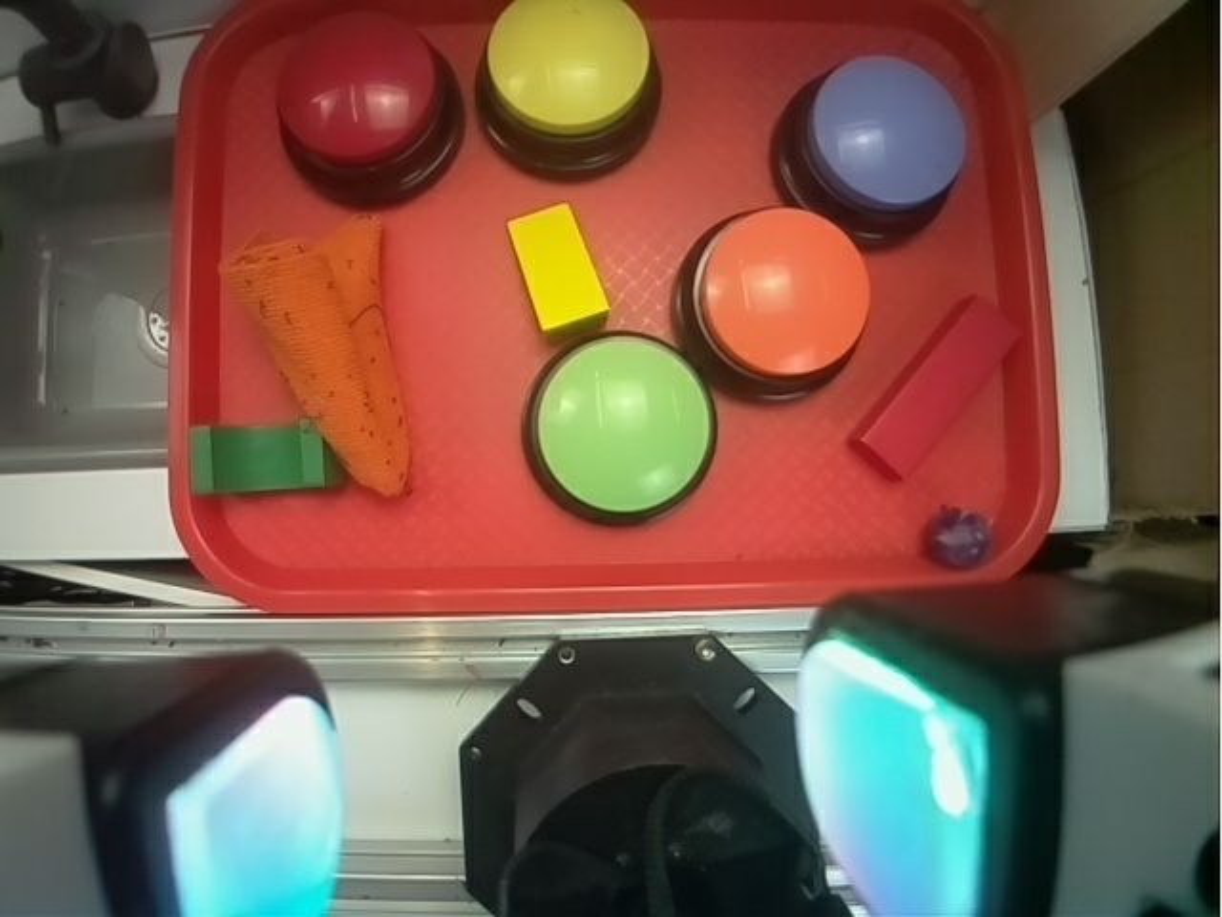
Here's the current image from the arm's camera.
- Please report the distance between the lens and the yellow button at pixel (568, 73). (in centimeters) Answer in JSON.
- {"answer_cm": 25.8}
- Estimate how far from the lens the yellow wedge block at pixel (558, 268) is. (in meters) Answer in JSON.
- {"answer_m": 0.275}
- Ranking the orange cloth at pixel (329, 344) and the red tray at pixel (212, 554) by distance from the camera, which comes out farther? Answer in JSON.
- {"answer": "red tray"}
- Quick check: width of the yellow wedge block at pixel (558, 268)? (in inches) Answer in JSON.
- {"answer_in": 1.2}
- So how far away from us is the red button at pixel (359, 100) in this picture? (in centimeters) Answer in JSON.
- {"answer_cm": 26.0}
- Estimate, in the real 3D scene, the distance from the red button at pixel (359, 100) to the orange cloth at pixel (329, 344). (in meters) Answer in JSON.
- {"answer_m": 0.111}
